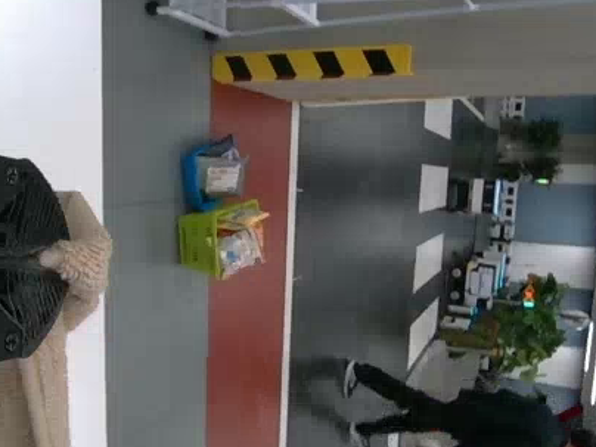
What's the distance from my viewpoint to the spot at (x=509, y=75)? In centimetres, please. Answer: 217.0 centimetres
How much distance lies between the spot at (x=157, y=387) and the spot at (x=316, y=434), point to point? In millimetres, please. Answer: 2078 millimetres
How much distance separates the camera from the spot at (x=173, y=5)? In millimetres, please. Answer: 1966 millimetres
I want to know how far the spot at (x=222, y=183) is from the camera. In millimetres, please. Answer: 2260 millimetres
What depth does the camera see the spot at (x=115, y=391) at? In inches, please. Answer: 75.7 inches
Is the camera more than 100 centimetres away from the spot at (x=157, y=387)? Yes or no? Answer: Yes
